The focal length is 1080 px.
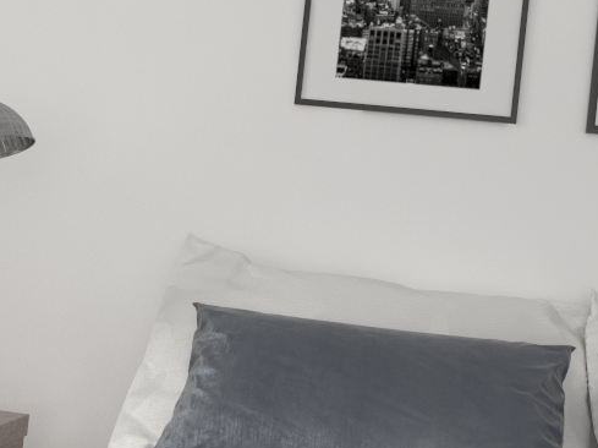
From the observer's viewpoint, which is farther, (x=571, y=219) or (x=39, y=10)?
(x=39, y=10)

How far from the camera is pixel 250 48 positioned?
2732 mm

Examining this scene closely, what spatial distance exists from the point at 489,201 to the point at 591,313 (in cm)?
37

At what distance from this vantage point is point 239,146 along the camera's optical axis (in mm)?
2725

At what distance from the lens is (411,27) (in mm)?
2677

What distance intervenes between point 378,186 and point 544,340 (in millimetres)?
567

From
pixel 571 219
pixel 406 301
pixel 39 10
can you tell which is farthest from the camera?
pixel 39 10

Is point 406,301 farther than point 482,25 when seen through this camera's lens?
No

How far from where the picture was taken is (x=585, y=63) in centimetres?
263

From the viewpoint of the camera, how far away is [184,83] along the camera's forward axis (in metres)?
2.75

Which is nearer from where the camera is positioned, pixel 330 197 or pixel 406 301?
pixel 406 301

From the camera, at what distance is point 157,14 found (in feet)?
9.06

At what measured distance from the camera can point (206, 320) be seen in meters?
2.30

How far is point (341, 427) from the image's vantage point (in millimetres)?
2000

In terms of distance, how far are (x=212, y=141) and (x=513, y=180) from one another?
752mm

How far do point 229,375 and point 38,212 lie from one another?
3.03ft

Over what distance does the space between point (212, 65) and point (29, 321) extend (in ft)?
2.63

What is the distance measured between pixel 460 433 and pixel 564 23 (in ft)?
3.75

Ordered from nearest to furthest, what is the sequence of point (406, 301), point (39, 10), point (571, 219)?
point (406, 301), point (571, 219), point (39, 10)

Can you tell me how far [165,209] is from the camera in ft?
9.00

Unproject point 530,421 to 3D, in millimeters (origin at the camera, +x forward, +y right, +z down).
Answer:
(2027, 433, 370)

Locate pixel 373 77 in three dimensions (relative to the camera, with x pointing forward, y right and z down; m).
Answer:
(2.68, 0.18, -0.36)

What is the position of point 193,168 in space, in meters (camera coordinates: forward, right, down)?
(2.74, -0.27, -0.14)
